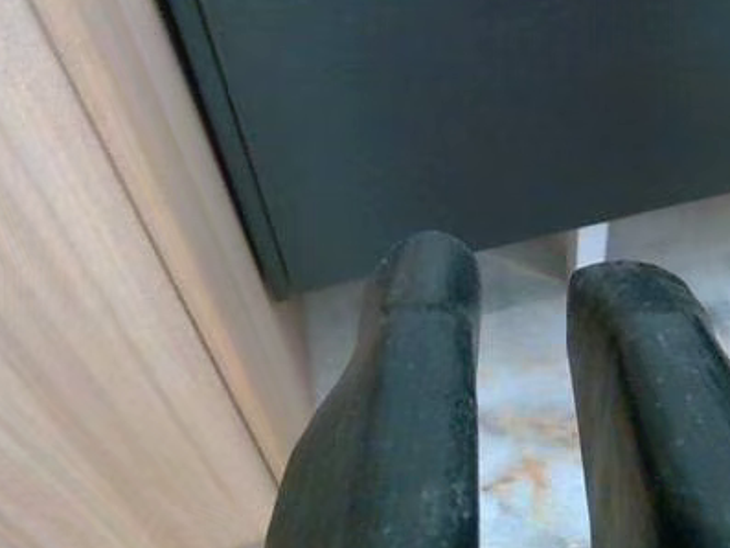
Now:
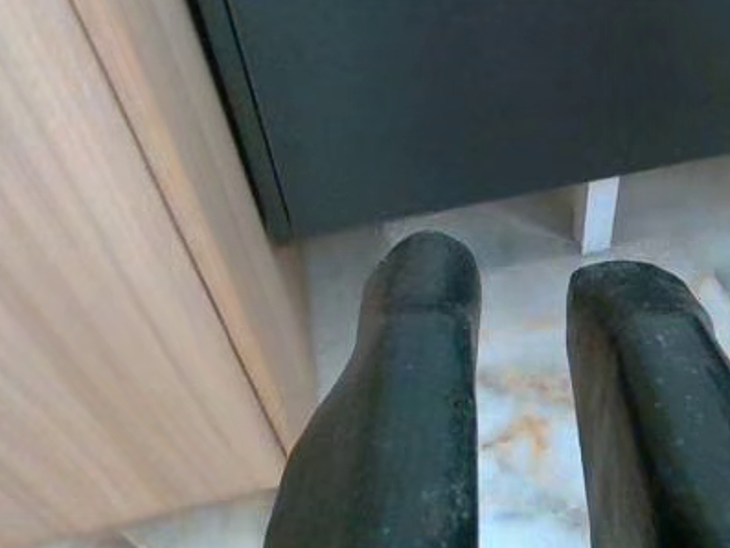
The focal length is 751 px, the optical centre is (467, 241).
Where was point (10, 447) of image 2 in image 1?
[21, 509]
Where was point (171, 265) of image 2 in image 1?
[176, 331]
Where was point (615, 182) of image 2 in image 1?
[604, 228]
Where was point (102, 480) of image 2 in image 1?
[110, 538]
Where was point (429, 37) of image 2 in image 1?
[416, 100]
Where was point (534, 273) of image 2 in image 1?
[529, 313]
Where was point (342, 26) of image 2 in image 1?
[334, 94]
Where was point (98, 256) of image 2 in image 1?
[106, 325]
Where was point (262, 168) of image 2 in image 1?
[260, 228]
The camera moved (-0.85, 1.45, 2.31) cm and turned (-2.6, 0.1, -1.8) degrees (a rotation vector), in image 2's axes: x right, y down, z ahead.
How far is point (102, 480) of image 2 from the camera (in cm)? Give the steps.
Match in image 1: (110, 538)
Lens distortion: small
With the camera's turn undone = (110, 538) rotated by (2.6, -0.1, 1.8) degrees = (106, 488)
Parallax in y = 488 − 480 = 8 px, too small to triangulate
Depth by eye ≈ 56.2 cm
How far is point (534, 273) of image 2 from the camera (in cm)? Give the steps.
Match in image 1: (529, 313)
Lens distortion: small
With the camera's turn undone = (529, 313) rotated by (2.6, -0.1, 1.8) degrees = (526, 281)
Parallax in x = 526 − 534 = -8 px, too small to triangulate
Depth by eye ≈ 91.4 cm
